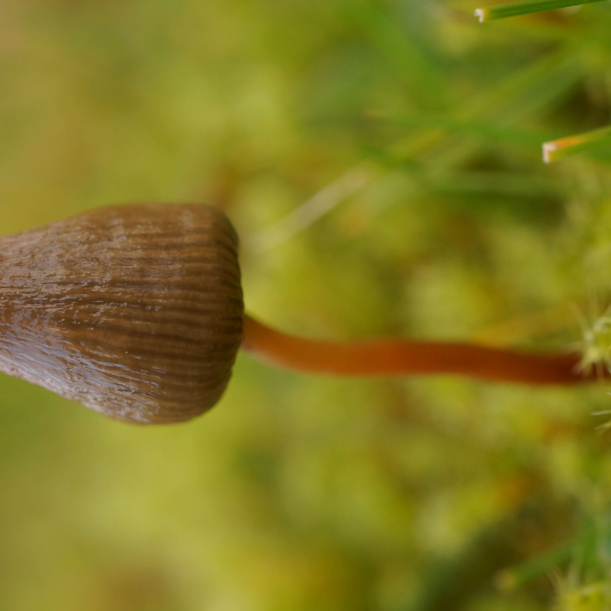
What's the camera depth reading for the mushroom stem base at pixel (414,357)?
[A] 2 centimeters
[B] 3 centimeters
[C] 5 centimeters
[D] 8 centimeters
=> C
